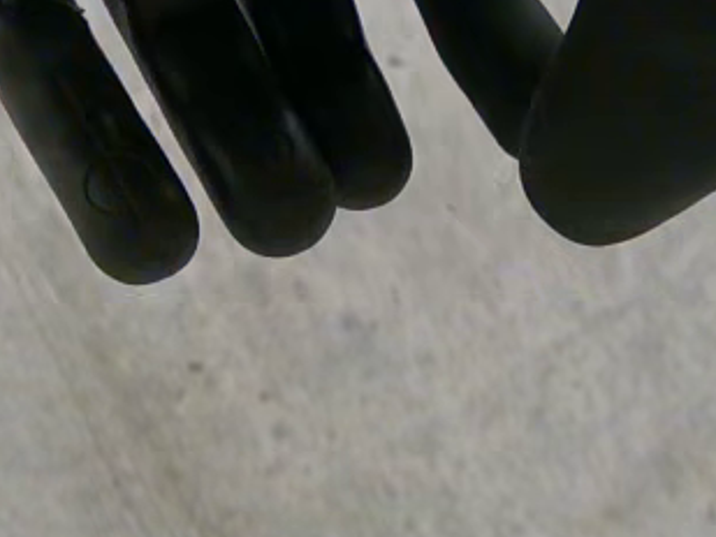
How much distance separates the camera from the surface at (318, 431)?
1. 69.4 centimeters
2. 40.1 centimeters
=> 1
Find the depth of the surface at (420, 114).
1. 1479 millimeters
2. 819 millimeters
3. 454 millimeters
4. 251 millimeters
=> 2
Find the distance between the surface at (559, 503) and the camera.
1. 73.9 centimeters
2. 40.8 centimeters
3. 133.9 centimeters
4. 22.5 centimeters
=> 1
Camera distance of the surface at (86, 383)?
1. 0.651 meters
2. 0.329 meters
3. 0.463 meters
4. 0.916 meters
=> 1
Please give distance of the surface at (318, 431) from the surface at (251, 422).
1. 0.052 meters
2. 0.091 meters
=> 1
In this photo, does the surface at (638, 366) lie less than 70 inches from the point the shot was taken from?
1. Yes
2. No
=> 1
